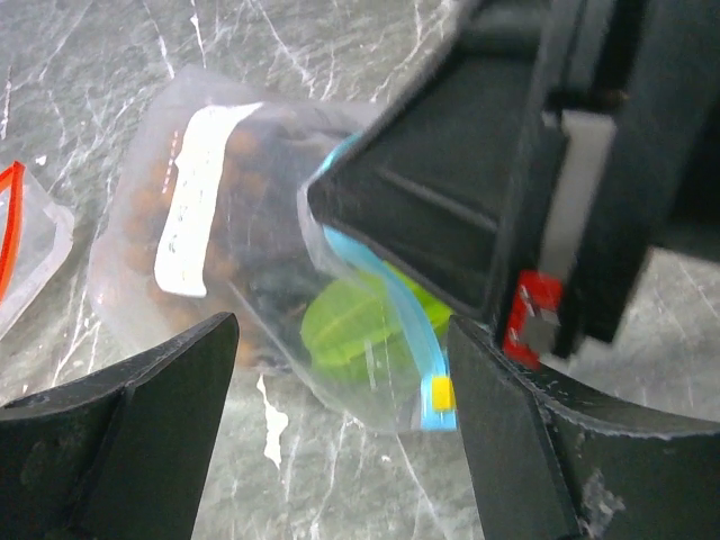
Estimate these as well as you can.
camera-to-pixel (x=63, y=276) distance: 370 mm.
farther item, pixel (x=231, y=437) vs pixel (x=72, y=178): Pixel (x=72, y=178).
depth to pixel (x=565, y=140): 71 mm.
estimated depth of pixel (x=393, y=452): 272 mm.
